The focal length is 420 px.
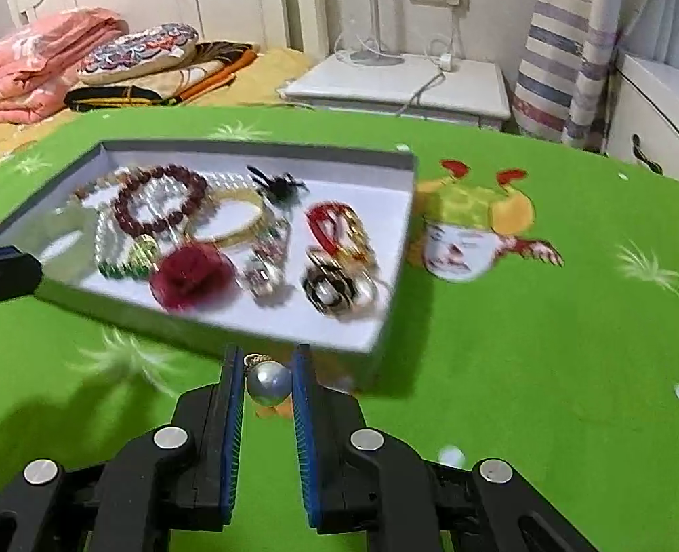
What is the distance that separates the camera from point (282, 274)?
24.0 cm

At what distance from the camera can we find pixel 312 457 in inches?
2.91

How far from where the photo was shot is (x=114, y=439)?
16.5 cm

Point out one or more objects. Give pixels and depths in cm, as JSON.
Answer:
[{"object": "cartoon-print green cloth", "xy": [566, 352], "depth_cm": 19.8}, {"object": "red fabric flower", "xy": [190, 277], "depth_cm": 21.4}, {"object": "shallow grey tray", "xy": [194, 328], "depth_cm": 18.7}]

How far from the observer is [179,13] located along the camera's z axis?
119.2cm

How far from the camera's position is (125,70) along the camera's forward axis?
0.896 meters

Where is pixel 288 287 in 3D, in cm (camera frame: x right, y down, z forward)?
(-2.9, 0.6, 23.4)

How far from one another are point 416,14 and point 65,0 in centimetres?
144.4

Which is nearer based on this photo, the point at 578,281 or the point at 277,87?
the point at 578,281

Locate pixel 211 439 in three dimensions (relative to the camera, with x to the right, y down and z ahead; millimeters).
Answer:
(-24, 33, 75)

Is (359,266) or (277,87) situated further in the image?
(277,87)

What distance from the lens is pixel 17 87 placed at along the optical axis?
94.1 cm

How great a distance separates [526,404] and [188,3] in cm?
151.5

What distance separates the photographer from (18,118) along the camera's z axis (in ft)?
3.364

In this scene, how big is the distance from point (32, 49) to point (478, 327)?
1.443 meters

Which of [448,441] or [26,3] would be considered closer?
[448,441]

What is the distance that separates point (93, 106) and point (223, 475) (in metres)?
1.231

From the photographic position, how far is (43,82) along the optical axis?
3.245 feet
